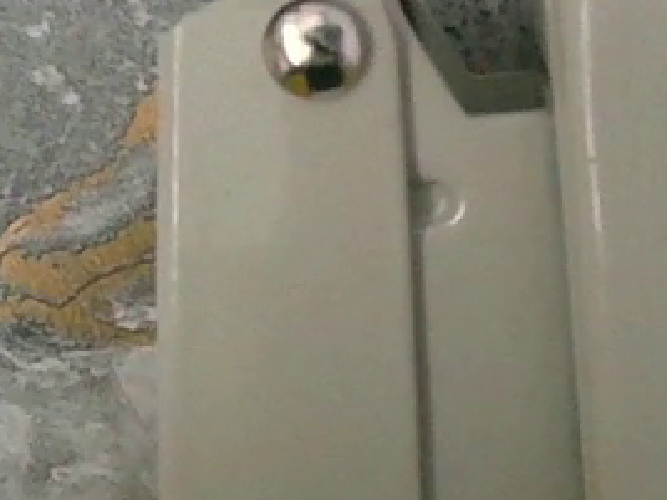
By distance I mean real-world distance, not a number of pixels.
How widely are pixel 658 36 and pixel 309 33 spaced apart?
0.064ft

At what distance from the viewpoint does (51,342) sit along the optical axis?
91mm

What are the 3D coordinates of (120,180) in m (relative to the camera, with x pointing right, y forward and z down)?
(-0.018, 0.086, -0.006)

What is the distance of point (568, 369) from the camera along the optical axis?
6.0cm

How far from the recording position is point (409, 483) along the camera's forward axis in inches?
2.45

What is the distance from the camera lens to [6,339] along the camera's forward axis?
0.299 feet

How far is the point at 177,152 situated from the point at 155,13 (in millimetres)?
27

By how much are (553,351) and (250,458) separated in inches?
0.80

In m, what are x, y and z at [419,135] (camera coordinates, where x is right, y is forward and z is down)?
(0.005, 0.057, -0.007)

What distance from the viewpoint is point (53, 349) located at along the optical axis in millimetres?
91

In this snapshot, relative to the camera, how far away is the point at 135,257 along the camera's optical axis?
0.290 ft

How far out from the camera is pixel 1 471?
0.313ft

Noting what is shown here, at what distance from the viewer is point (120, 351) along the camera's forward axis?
9.1 centimetres

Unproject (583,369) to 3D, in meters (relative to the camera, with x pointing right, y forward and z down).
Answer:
(0.015, 0.058, 0.007)

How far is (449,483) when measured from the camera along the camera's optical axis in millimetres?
63
